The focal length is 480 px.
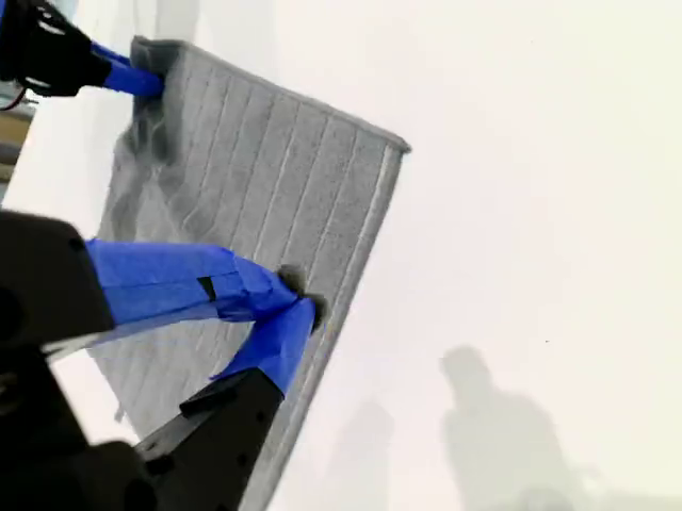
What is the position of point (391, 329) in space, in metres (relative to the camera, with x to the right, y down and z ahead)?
(0.024, 0.038, 0.244)

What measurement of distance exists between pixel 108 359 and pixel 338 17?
39.0cm

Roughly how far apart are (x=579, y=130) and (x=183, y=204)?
0.31m

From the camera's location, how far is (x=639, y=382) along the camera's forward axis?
0.552 ft

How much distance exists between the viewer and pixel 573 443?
182 millimetres

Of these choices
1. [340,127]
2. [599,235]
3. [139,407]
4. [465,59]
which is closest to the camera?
[599,235]

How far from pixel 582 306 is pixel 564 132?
6.9cm

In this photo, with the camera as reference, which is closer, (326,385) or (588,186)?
(588,186)

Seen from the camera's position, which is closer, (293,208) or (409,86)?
(409,86)

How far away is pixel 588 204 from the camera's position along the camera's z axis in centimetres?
18.4

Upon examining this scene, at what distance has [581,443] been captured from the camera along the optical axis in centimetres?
18.0

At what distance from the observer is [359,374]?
25.6cm

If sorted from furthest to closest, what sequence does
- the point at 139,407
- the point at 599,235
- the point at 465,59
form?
1. the point at 139,407
2. the point at 465,59
3. the point at 599,235

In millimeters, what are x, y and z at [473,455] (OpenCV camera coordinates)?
(56, 87, 209)

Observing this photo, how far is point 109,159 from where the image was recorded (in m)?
0.56

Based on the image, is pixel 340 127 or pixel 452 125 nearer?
pixel 452 125

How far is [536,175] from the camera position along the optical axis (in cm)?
19.8

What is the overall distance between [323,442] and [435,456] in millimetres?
74

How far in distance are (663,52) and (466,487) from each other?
187 millimetres

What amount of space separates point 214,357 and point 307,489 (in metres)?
0.12

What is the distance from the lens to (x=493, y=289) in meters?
0.21

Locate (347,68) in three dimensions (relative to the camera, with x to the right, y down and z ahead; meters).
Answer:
(0.002, -0.109, 0.283)

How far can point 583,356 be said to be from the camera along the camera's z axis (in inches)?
7.14
